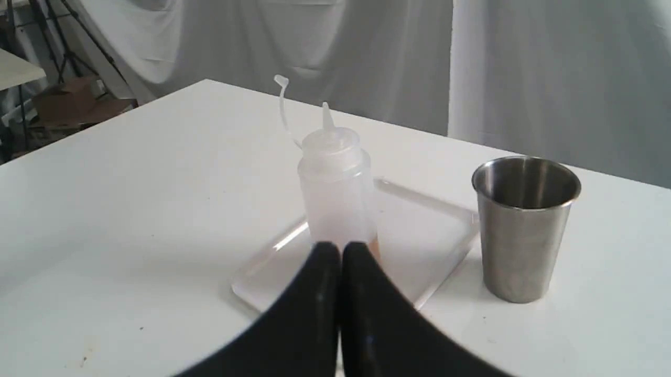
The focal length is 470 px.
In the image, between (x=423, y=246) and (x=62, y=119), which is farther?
(x=62, y=119)

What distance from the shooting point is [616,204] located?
0.599 metres

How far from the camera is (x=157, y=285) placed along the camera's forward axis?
1.746ft

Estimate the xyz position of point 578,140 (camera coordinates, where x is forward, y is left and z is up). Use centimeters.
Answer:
(113.8, -58.3, 9.2)

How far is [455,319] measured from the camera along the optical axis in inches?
18.19

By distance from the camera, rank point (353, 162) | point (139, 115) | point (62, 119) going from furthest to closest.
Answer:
point (62, 119) > point (139, 115) > point (353, 162)

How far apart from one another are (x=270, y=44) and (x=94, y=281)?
1.190 m

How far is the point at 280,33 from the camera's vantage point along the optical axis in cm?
153.5

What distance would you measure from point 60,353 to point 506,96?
1078mm

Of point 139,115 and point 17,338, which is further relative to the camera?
point 139,115

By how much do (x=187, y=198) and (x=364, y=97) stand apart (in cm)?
87.1

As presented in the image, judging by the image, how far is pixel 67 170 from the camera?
78.5 centimetres

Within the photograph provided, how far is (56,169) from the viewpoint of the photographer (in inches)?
31.17

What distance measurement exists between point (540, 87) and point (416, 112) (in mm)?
348

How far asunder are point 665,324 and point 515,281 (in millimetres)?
144

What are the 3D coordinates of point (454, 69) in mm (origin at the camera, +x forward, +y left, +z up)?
(1225, -308, 283)

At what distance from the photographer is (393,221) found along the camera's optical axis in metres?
0.605

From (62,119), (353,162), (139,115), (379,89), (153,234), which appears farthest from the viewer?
(62,119)

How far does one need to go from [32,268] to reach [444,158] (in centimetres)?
58.1

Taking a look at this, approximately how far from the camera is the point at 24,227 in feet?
2.132

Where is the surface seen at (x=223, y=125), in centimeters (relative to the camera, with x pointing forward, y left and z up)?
(90.1, 21.8, 10.0)

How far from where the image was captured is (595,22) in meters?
0.998
